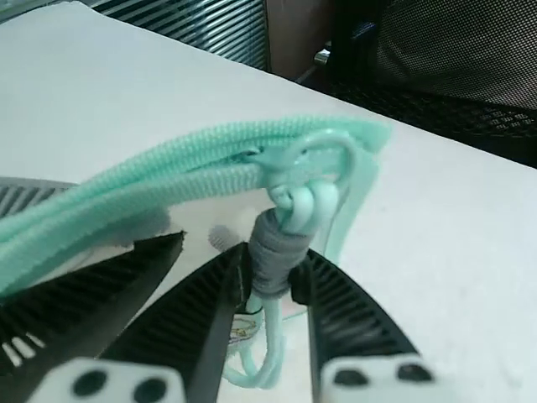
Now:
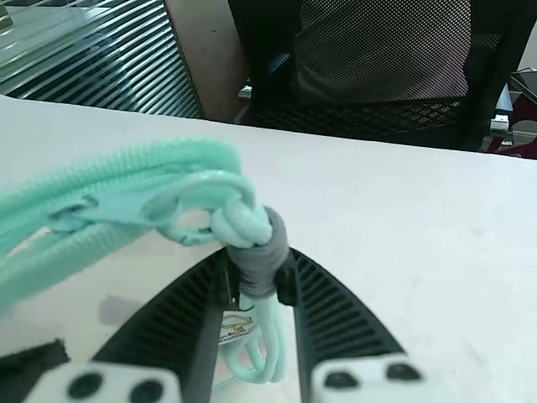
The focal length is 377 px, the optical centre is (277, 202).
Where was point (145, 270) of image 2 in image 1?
[205, 217]
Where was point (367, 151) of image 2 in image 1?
[442, 153]
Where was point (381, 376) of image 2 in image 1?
on the gripper
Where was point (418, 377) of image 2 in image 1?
on the gripper
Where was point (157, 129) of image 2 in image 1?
[236, 80]
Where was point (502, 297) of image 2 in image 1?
out of view
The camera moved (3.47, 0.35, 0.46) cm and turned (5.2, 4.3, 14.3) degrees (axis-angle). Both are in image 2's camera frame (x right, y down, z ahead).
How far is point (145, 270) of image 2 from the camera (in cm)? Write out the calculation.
In image 1: (205, 217)
Lens distortion: small
Without the rotation = (205, 217) rotated by (-5.2, -4.3, -14.3) degrees = (185, 273)
Disparity in x = 185 − 145 = 40 px
Pixels from centre = 185 − 277 = -92 px
Depth = (focal length × move right − pixels from centre × move ahead) / disparity = (377 × 3.47 − (-92) × 0.46) / 40 = (1308.19 − (-42.32)) / 40 = 1350.51 / 40 = 33.8 cm
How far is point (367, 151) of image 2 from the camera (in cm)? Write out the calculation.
In image 1: (442, 153)
Lens distortion: small
Without the rotation = (442, 153) rotated by (-5.2, -4.3, -14.3) degrees = (396, 154)
Disparity in x = 396 − 367 = 29 px
Pixels from centre = 396 − 277 = 119 px
Depth = (focal length × move right − pixels from centre × move ahead) / disparity = (377 × 3.47 − 119 × 0.46) / 29 = (1308.19 − 54.74) / 29 = 1253.45 / 29 = 43.2 cm
